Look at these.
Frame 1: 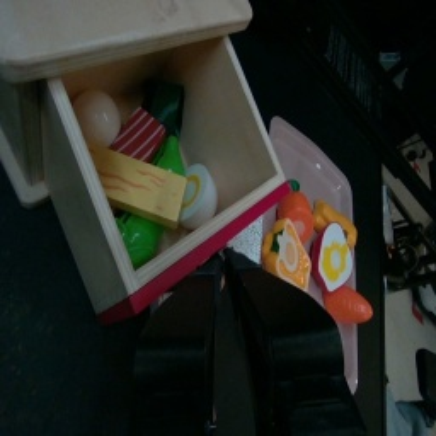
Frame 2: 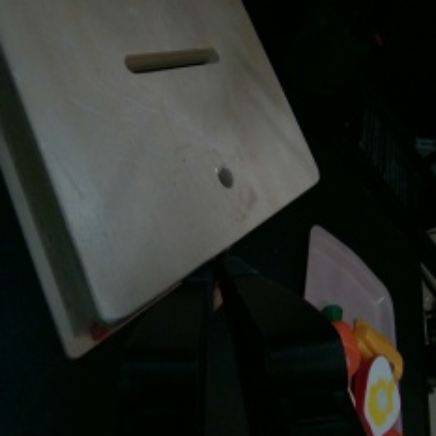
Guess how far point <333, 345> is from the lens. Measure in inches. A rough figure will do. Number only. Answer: 3
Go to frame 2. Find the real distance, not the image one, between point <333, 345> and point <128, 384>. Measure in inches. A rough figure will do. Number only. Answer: 2
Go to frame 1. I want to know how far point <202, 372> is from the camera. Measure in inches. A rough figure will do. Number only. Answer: 3
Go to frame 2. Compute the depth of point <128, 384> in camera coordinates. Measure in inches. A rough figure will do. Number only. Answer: 3
